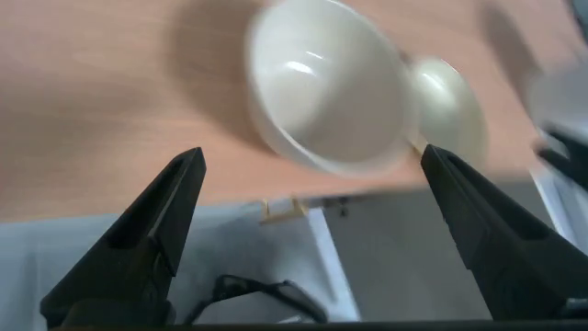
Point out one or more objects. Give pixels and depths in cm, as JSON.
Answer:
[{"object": "deep bowl", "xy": [326, 87], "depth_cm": 26.6}, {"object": "shallower bowl", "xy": [452, 110], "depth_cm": 38.0}, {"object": "worktop", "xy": [110, 83], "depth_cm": 18.9}]

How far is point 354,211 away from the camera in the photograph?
2.918ft

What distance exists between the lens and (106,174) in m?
0.172

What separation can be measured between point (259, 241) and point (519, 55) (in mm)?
844

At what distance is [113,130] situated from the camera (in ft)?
0.594

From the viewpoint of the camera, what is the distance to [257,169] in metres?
0.223

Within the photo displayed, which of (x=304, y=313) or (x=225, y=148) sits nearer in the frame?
(x=225, y=148)

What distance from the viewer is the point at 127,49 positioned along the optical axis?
20.0 centimetres

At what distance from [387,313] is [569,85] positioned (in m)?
0.680

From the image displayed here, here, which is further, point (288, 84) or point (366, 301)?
point (366, 301)

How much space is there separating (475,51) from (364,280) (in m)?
0.682

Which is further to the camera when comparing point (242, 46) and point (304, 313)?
point (304, 313)

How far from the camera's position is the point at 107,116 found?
18.2 cm

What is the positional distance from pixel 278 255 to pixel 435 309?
20.23 inches

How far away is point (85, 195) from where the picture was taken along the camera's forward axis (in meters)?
0.164

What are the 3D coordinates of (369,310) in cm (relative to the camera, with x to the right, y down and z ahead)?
(23.0, 43.3, 90.9)

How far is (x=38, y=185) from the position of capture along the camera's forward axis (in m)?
0.155

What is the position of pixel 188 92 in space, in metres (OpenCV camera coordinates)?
(-0.075, -0.054, 0.213)
